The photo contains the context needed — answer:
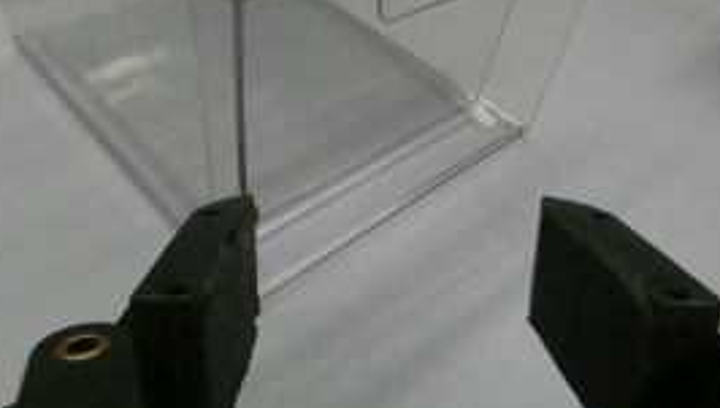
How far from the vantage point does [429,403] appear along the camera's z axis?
0.178 meters

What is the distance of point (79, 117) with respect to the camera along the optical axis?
0.245m

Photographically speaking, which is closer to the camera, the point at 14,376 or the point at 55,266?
the point at 14,376

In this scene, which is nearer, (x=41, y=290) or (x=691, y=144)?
(x=41, y=290)

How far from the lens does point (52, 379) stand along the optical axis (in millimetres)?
60

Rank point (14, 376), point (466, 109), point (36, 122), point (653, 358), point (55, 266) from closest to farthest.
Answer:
point (653, 358) → point (14, 376) → point (55, 266) → point (36, 122) → point (466, 109)

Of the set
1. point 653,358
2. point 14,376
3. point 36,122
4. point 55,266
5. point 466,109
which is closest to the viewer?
point 653,358

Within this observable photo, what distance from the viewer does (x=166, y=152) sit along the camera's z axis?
19.7 centimetres

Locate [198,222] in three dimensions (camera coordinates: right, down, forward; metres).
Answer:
(-0.025, 0.003, 0.091)

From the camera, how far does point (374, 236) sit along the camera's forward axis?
22.1 cm

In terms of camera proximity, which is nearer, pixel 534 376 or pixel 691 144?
pixel 534 376

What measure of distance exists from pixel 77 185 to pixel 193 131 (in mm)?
78

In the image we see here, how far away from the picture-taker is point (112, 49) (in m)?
0.185

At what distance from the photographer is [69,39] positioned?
21.1cm

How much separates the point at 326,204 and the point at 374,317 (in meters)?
0.053

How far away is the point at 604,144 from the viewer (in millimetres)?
277

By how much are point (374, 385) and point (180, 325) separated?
121mm

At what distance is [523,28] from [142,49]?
0.152m

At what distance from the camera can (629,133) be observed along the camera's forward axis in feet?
0.933

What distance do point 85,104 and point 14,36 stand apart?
84 millimetres

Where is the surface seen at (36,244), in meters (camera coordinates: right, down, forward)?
(-0.113, 0.014, 0.199)

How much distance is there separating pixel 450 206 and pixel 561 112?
0.095m

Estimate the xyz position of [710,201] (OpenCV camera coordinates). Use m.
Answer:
(0.151, -0.001, 0.258)
